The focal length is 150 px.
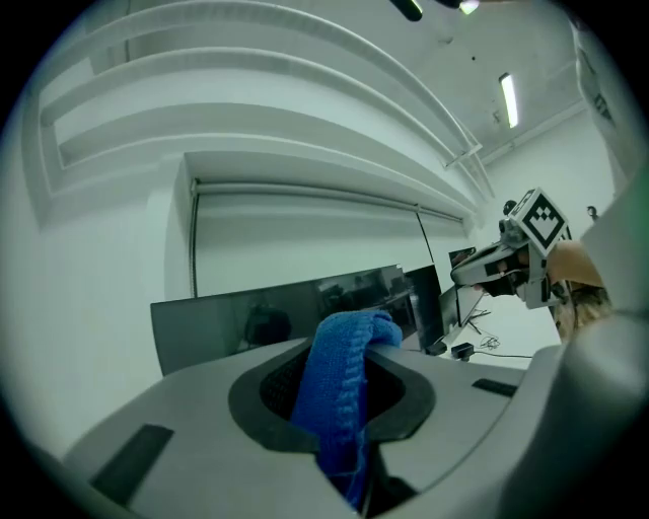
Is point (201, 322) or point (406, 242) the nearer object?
point (201, 322)

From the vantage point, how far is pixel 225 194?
0.651 m

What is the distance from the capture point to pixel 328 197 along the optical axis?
3.042ft

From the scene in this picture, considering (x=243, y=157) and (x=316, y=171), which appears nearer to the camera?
(x=243, y=157)

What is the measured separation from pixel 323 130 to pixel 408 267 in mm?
1093

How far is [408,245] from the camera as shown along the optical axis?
119.1cm

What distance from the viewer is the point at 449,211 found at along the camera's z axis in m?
1.755

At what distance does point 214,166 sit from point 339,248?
753 millimetres

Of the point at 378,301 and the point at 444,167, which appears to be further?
the point at 444,167

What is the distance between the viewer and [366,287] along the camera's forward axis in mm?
380

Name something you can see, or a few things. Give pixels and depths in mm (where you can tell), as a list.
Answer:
- monitor (234, 319): 237 mm
- cloth (340, 386)

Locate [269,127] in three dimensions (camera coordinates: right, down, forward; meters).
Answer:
(-0.283, -0.662, 0.589)

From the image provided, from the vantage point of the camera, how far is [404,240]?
46.68 inches

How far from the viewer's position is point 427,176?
1.251 metres

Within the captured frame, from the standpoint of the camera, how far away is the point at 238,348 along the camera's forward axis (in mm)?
226

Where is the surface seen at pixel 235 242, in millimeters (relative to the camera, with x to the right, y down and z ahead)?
(-406, -81, 624)

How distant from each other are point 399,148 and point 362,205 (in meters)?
0.551

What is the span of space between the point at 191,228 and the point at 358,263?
2.867 ft
